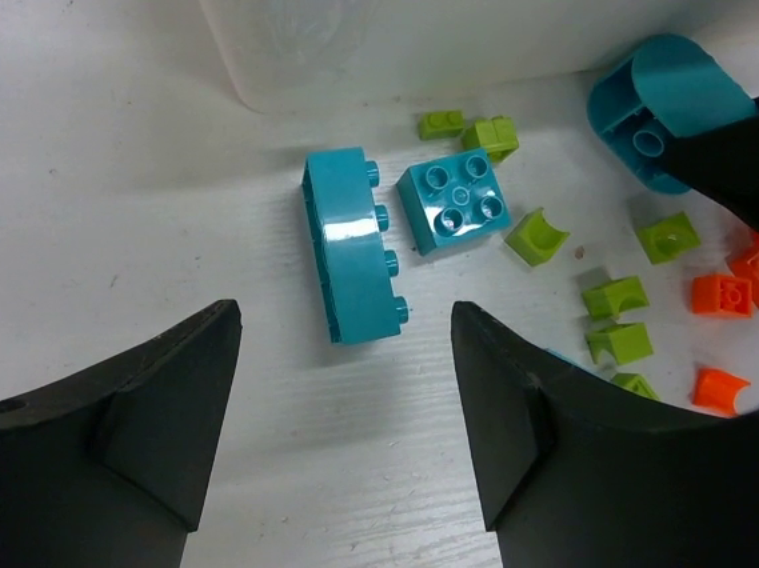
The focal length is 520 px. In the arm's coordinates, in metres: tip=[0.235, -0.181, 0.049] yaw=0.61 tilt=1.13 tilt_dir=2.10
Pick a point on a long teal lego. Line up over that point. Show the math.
Long teal lego: at (350, 246)
Spot straight below the gripper: (346, 317)
Error right in the image ≈ 0.001 m
Error up in the image ≈ 0.022 m
Image right, in the arm's axes = (cos(yaw), sin(yaw)) = (cos(0.61), sin(0.61)) = (0.820, 0.573)
Image up, in the arm's axes = (-sin(yaw), cos(yaw)) = (-0.573, 0.820)
Move = error right * image right + error up * image up = 0.001 * (0.820, 0.573) + 0.022 * (-0.573, 0.820) = (-0.012, 0.019) m
New position = tip + move = (0.235, -0.181) + (-0.012, 0.019) = (0.223, -0.162) m
Length of the move = sqrt((-0.012)^2 + 0.019^2) = 0.022 m
Lined up before the move (within 0.02 m)? 0.022 >= 0.02, so no
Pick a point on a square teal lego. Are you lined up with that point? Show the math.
Square teal lego: at (458, 202)
Spot straight below the gripper: (346, 317)
Error right in the image ≈ 0.042 m
Error up in the image ≈ 0.043 m
Image right, in the arm's axes = (cos(yaw), sin(yaw)) = (cos(0.61), sin(0.61)) = (0.820, 0.573)
Image up, in the arm's axes = (-sin(yaw), cos(yaw)) = (-0.573, 0.820)
Move = error right * image right + error up * image up = 0.042 * (0.820, 0.573) + 0.043 * (-0.573, 0.820) = (0.010, 0.059) m
New position = tip + move = (0.235, -0.181) + (0.010, 0.059) = (0.245, -0.122) m
Length of the move = sqrt(0.010^2 + 0.059^2) = 0.060 m
Lined up (within 0.02 m)? 0.060 >= 0.02, so no
